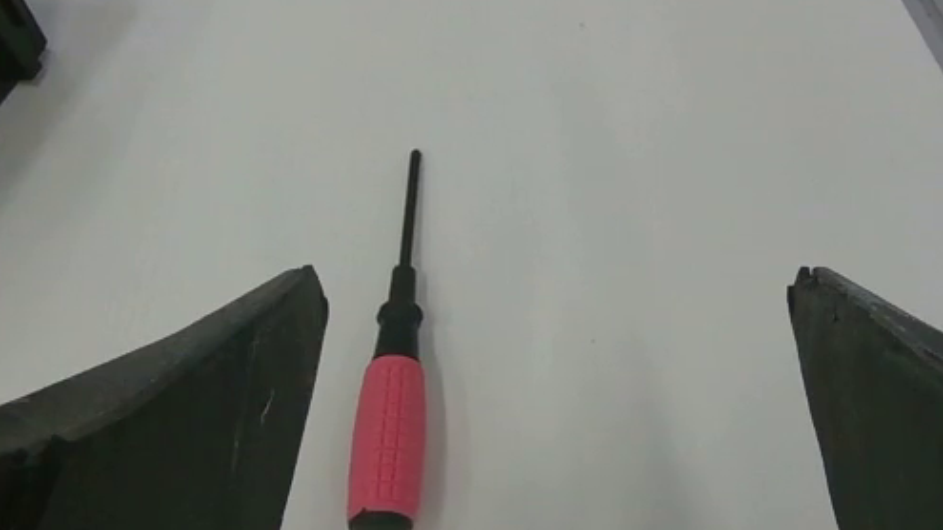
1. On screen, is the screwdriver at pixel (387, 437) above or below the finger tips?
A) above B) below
B)
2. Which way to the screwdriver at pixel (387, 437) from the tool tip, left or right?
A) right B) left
B)
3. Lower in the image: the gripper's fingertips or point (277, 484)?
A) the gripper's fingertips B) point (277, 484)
B)
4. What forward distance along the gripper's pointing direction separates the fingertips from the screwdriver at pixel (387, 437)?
0.017 m
